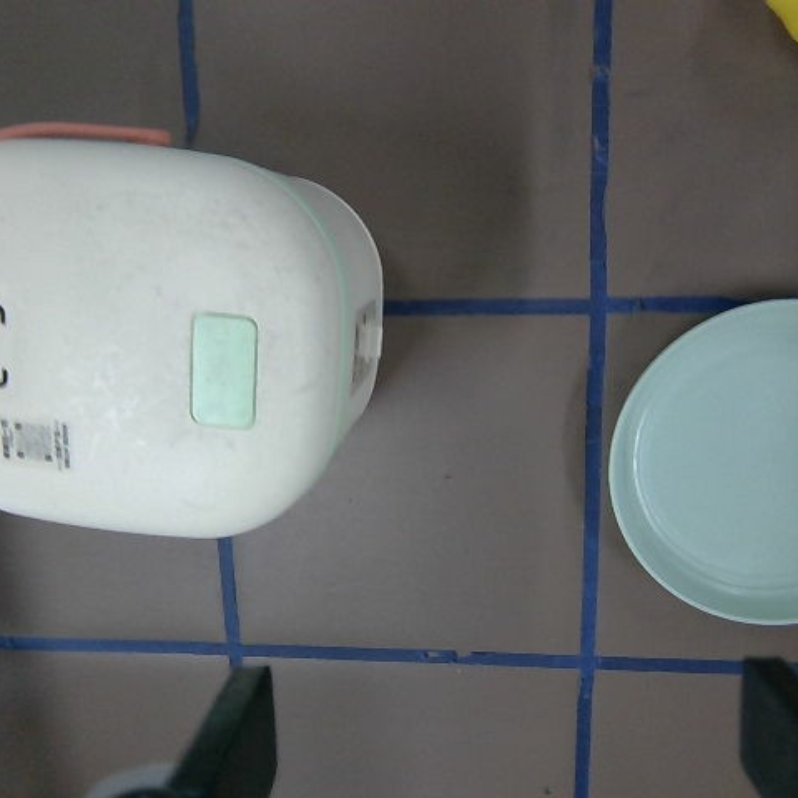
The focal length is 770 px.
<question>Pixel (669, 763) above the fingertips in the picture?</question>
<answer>No.</answer>
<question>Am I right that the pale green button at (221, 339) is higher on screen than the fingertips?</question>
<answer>Yes.</answer>
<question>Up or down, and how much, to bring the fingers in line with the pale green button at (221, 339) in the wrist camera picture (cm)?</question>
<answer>Estimate: 6.8cm up.</answer>
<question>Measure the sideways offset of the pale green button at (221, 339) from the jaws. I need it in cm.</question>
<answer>10.0cm to the left or so.</answer>
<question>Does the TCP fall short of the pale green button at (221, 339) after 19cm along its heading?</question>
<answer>No.</answer>
